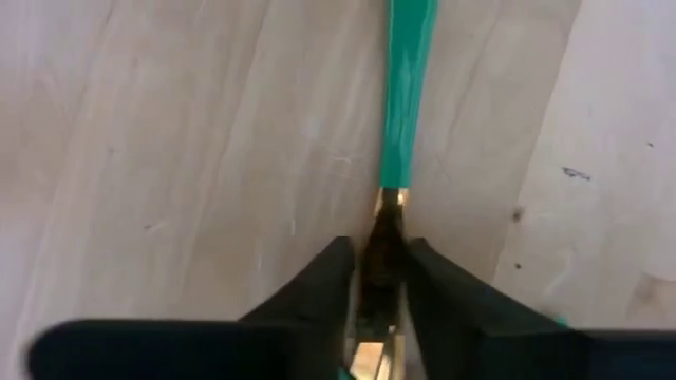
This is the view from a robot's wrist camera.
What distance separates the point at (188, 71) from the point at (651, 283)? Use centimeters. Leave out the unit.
14.3

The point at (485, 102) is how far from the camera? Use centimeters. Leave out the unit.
9.4

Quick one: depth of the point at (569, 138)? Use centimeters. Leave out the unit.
9.4

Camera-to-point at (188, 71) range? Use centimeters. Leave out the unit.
9.3

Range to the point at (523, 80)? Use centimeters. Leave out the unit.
9.3

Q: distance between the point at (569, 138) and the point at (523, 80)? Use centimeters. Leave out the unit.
2.1

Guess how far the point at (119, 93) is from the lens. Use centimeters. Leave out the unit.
9.4

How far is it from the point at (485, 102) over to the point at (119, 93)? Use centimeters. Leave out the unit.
10.1

